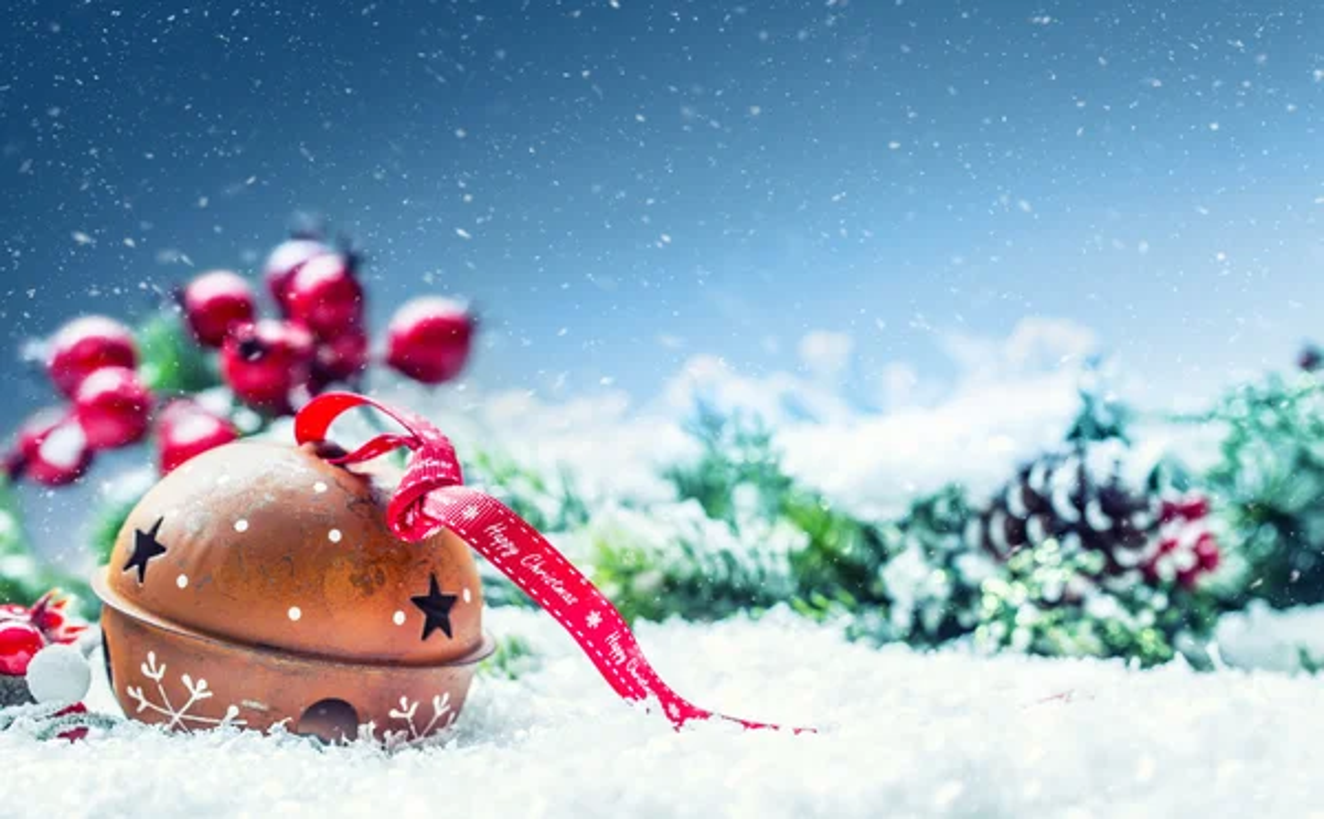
Input: The rusty jingle bell at x=287, y=601: how long?
Output: 7.6 cm
Input: Could you work out the distance between the red ribbon at x=502, y=548 and the rusty jingle bell at x=287, y=601?
Output: 4.2 cm
Input: Would you mind estimating how wide the red ribbon at x=502, y=548 is?
Output: 1.0 cm
Input: Which of the red christmas ornament at x=268, y=363 and the red ribbon at x=502, y=548 is at the greater distance from the camera?
Output: the red christmas ornament
Input: I'd like the distance from the camera to the rusty jingle bell at x=287, y=601.
Output: 40.1 cm
